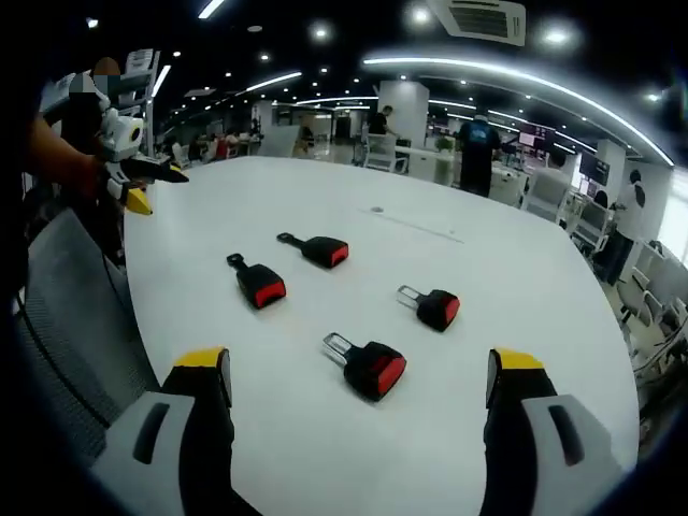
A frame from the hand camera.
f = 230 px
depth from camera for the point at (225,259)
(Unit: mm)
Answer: 380 mm
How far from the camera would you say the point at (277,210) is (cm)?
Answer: 61.0 cm
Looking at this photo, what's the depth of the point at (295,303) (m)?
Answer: 0.299 m
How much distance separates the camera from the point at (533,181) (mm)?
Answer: 1796 mm
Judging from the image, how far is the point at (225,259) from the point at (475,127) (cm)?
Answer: 290.0 cm
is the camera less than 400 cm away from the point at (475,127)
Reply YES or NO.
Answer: YES
